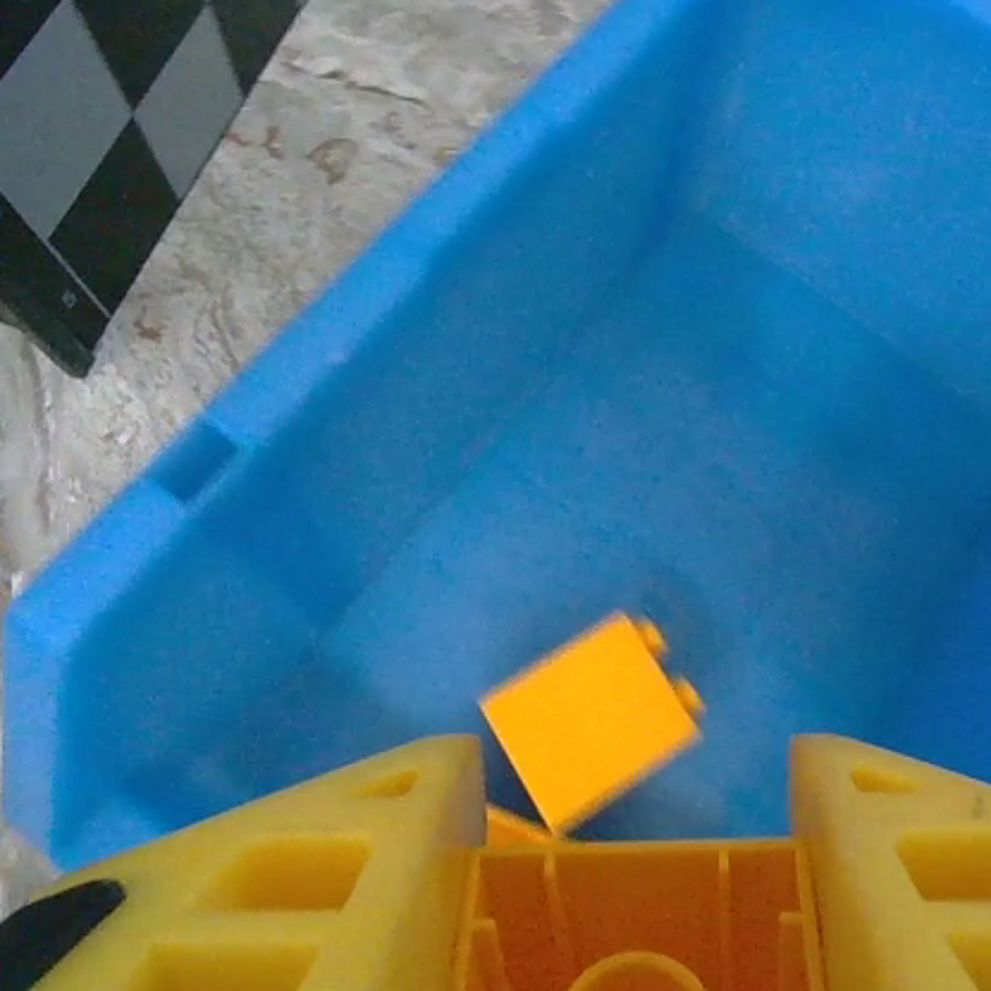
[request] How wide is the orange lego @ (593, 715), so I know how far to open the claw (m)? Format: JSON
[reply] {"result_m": 0.038}
